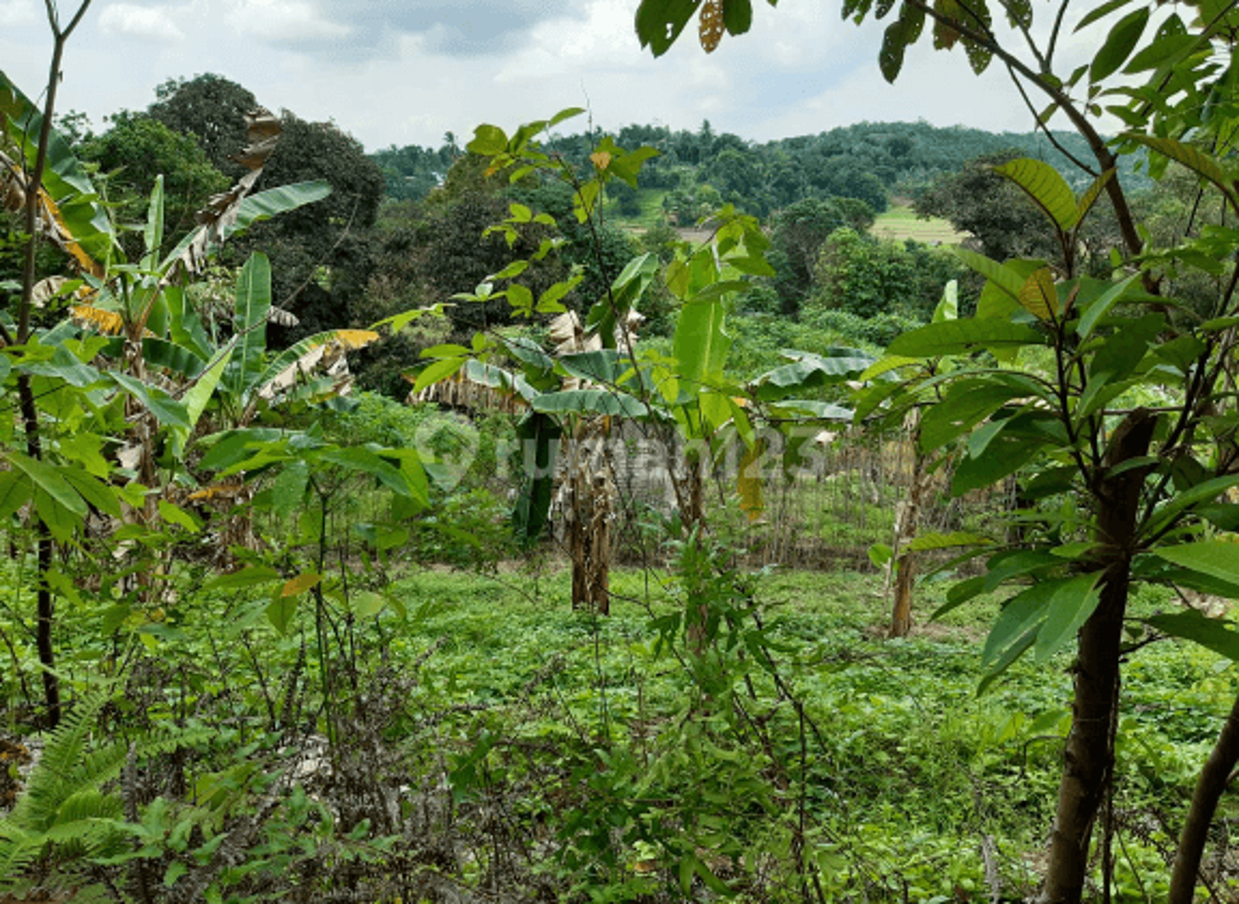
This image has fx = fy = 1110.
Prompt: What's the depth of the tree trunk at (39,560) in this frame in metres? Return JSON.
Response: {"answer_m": 3.93}

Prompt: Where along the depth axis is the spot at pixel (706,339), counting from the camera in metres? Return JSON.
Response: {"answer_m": 5.57}

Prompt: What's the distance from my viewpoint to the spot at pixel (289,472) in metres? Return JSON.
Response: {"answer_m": 3.12}

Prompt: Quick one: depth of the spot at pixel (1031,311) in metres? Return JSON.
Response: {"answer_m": 2.79}

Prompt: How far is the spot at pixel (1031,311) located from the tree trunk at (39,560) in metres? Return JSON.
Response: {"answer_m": 3.37}

